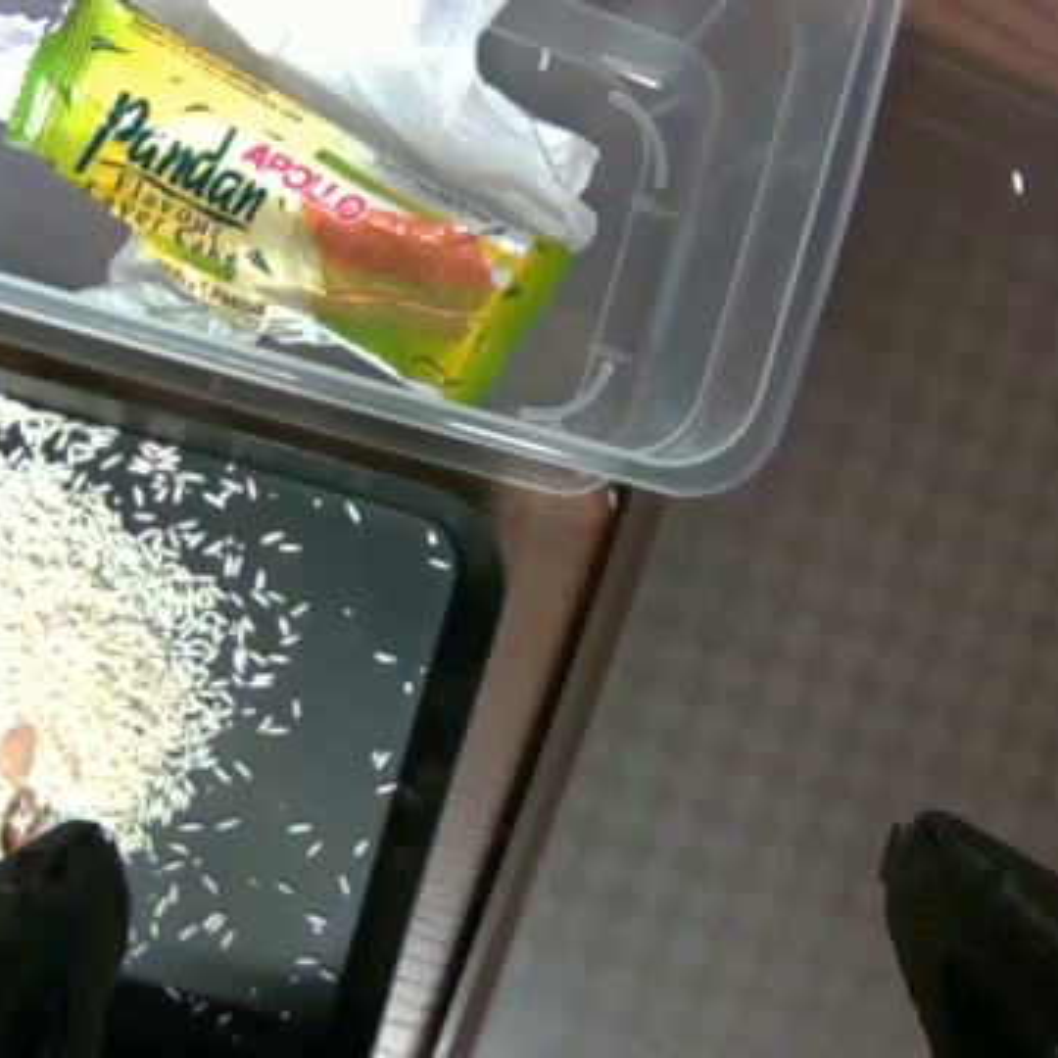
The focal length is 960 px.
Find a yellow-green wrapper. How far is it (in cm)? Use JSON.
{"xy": [286, 221], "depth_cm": 24.7}
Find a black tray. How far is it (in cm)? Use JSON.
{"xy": [404, 603], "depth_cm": 28.9}
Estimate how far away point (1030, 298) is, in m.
0.31
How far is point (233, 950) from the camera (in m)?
0.29
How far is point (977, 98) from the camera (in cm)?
30.3
